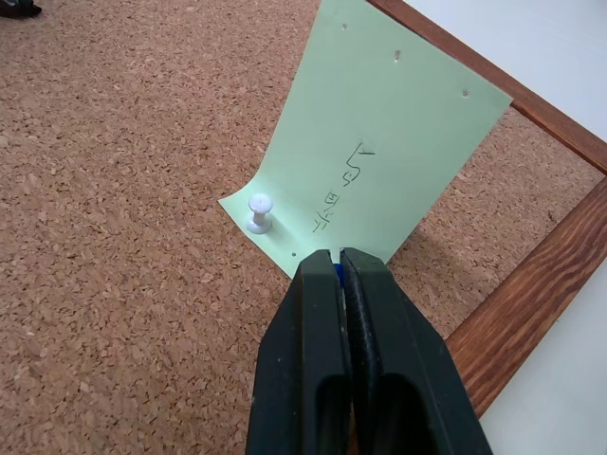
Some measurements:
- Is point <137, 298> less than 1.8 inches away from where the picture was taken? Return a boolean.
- False
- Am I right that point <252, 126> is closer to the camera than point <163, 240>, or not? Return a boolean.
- False
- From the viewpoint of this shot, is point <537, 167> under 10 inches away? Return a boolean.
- True
